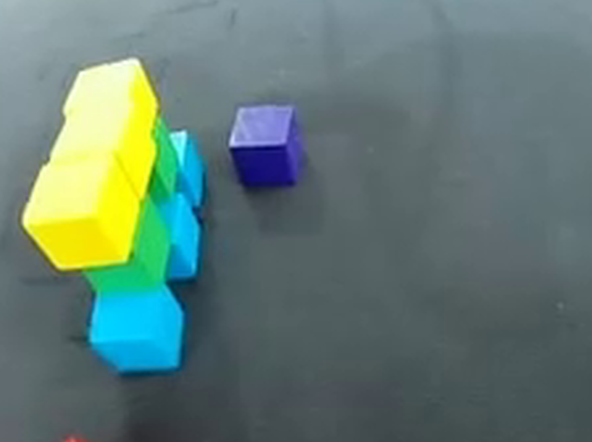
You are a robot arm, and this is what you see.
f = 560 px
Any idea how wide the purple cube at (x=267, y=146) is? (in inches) 1.4
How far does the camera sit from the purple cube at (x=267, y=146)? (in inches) 10.5
